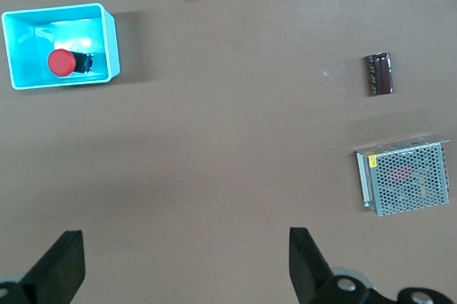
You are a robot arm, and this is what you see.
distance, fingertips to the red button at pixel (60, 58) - 0.389 m.
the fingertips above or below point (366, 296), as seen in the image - Above.
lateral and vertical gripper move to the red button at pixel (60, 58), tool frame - Left by 0.196 m; up by 0.098 m.
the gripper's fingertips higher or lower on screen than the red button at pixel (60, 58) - Lower.
